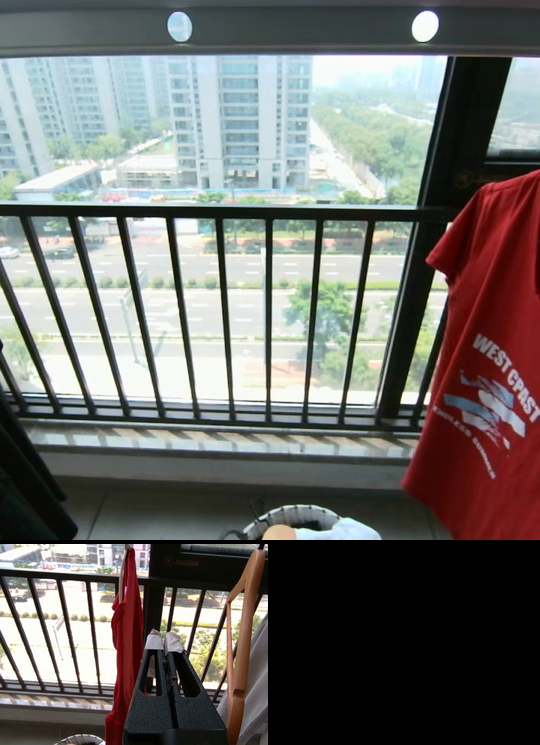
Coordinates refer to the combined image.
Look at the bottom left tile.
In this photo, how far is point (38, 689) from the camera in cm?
142.0

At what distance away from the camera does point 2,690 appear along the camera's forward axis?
141.1cm

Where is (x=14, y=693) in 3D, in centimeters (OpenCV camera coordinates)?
(-85.9, 35.5, 141.4)

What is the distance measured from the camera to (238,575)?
2.563 feet

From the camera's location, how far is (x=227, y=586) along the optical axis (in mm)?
824

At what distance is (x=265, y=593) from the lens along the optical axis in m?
0.80

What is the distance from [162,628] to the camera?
1.00 meters

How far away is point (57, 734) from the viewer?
4.663 feet

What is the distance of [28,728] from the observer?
57.87 inches

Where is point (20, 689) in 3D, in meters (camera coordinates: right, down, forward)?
(-0.815, 0.323, 1.418)

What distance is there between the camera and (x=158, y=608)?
921 mm
